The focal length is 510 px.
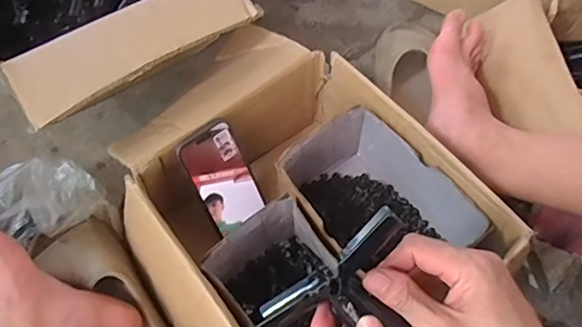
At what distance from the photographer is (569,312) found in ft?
1.975

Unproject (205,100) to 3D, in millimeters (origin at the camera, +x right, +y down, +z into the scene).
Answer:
(-104, -76, 611)

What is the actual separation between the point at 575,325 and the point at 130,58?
0.598 meters

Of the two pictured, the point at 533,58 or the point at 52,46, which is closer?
the point at 52,46

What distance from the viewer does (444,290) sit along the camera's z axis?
335 mm

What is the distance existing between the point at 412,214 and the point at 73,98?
1.401ft

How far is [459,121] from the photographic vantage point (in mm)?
609

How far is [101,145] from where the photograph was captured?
0.711 meters

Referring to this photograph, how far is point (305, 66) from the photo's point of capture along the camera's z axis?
63.2cm

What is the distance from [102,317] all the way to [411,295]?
1.056 feet

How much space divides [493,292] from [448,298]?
0.029 metres

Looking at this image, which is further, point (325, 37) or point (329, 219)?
point (325, 37)

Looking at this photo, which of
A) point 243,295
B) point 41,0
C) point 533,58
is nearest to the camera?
point 243,295

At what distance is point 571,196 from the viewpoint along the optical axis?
21.30 inches

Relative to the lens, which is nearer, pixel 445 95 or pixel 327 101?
pixel 445 95

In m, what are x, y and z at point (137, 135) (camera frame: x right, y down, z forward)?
(-0.190, -0.034, 0.624)

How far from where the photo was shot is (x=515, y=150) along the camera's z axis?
573 mm

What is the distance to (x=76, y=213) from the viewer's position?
1.937ft

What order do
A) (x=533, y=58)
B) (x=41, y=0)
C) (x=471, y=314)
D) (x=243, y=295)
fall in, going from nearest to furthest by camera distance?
(x=471, y=314) < (x=243, y=295) < (x=533, y=58) < (x=41, y=0)

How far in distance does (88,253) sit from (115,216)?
0.215ft

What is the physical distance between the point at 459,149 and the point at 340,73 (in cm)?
17.2

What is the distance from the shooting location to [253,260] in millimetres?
612

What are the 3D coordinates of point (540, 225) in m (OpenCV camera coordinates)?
(0.305, 0.075, 0.631)
